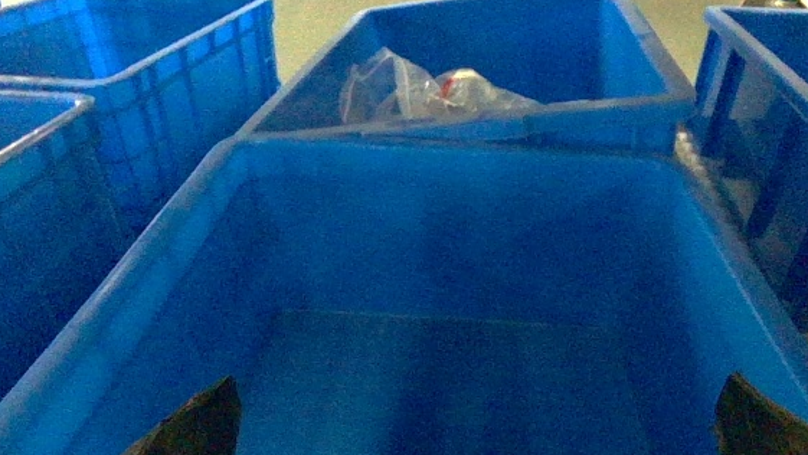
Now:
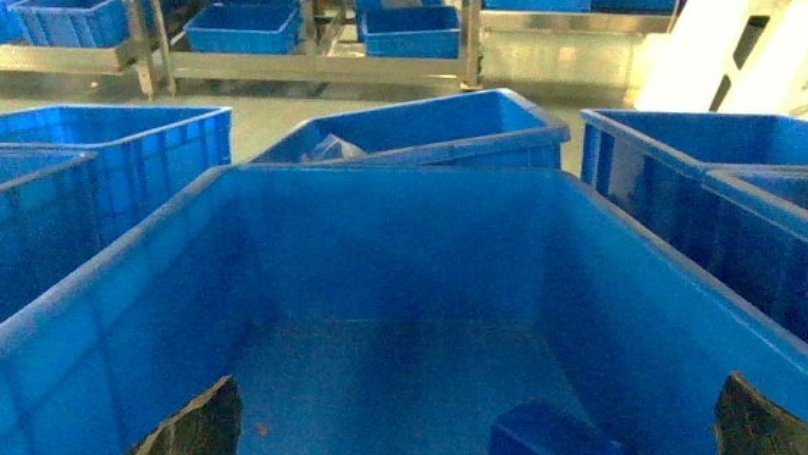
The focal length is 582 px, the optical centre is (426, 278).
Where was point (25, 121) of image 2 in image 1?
[45, 12]
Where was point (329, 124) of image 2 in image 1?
[386, 16]
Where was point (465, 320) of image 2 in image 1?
[529, 325]
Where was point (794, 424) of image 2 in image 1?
on the gripper
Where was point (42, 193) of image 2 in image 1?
[25, 171]
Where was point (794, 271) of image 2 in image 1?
out of view
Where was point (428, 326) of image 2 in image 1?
[483, 331]
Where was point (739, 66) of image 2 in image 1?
out of view
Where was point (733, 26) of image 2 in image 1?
out of view
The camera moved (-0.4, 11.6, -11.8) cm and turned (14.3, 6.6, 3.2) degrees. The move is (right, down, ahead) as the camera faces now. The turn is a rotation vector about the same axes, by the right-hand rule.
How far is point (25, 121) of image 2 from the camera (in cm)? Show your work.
In image 1: (45, 12)
Lens distortion: small
Corrected for the turn = (45, 12) rotated by (-14.3, -6.6, -3.2) degrees = (-35, 181)
Parallax in x = -35 - 25 = -60 px
Pixels from centre = -35 - 426 = -461 px
Depth = (focal length * move right - pixels from centre * move ahead) / parallax = (582 * (-0.4) - (-461) * (-11.8)) / (-60) = (-232.8 - 5439.8) / (-60) = -5672.6 / (-60) = 94.5 cm
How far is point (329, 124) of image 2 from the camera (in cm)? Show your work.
In image 1: (386, 16)
Lens distortion: small
Corrected for the turn = (386, 16) rotated by (-14.3, -6.6, -3.2) degrees = (313, 178)
Parallax in y = 178 - 124 = 54 px
Pixels from centre = 178 - 278 = -100 px
Depth = (focal length * move down - pixels from centre * move ahead) / parallax = (582 * 11.6 - (-100) * (-11.8)) / 54 = (6751.2 - 1180) / 54 = 5571.2 / 54 = 103.2 cm
